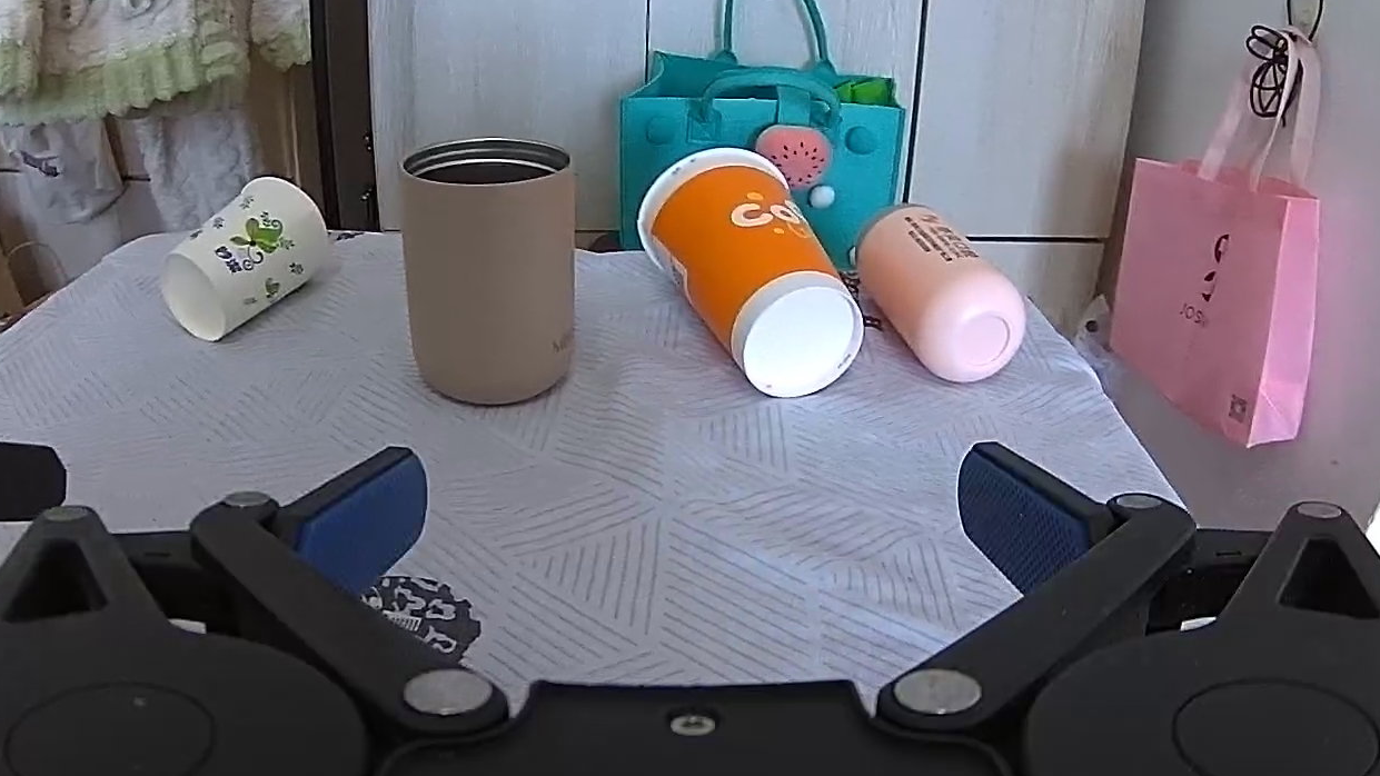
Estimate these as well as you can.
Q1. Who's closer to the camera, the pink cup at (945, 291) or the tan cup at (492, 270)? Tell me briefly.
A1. The tan cup is closest.

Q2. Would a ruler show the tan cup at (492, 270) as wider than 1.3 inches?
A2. yes

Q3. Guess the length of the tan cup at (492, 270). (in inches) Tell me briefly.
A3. Roughly 4.8 inches.

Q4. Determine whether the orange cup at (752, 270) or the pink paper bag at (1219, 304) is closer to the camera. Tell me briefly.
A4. Looks like the orange cup.

